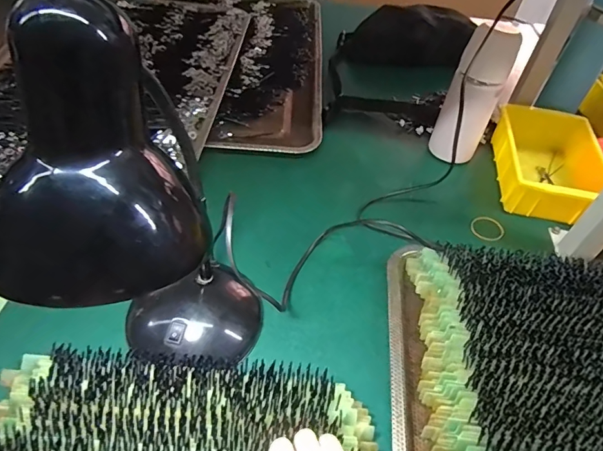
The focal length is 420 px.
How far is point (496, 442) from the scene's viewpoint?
352mm

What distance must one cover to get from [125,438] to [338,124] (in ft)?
1.703

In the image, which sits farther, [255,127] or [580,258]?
[255,127]

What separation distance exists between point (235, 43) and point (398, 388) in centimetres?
67.2

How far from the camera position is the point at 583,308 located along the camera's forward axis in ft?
1.435

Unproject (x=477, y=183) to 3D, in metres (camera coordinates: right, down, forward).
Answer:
(0.278, -0.066, 0.653)

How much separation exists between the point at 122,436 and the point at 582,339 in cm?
43.6

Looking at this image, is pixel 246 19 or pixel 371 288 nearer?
pixel 371 288

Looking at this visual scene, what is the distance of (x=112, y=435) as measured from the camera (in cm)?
33.6

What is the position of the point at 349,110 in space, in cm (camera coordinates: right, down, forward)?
(8.1, -19.6, 70.4)

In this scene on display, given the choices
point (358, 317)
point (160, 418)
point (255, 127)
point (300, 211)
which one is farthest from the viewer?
point (255, 127)

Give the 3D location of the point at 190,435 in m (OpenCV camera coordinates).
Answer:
(-0.090, 0.171, 0.339)

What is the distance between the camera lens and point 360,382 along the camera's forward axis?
1.359ft

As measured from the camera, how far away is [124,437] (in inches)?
13.20

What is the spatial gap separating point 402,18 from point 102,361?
80.1 cm

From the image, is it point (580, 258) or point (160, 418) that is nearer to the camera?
point (160, 418)

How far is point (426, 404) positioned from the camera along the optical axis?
1.303 ft

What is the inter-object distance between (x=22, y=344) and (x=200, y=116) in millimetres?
381

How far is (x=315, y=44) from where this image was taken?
860mm

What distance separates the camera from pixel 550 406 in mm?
372

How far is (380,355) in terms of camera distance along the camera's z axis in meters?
0.434

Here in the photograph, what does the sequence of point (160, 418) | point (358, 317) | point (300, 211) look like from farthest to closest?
point (300, 211) > point (358, 317) > point (160, 418)

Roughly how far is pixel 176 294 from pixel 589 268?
0.476 meters
